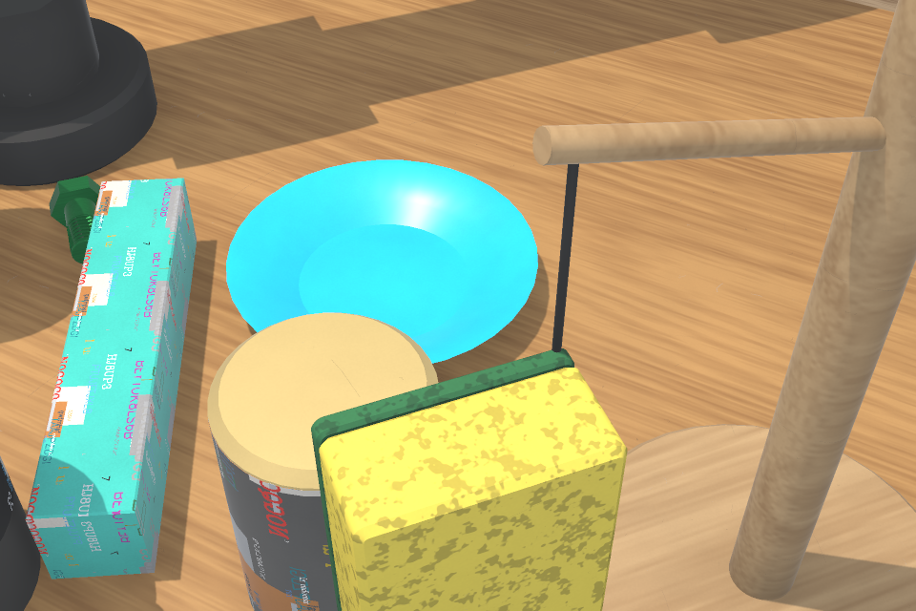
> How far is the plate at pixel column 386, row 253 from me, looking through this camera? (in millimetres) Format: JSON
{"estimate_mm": 572}
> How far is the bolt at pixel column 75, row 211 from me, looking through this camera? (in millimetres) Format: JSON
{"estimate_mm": 570}
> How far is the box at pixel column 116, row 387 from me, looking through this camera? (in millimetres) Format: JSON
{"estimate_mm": 462}
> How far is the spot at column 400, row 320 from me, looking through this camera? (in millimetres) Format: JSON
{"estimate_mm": 540}
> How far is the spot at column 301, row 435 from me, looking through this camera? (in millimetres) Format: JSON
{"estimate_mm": 356}
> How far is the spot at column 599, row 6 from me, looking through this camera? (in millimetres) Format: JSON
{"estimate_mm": 746}
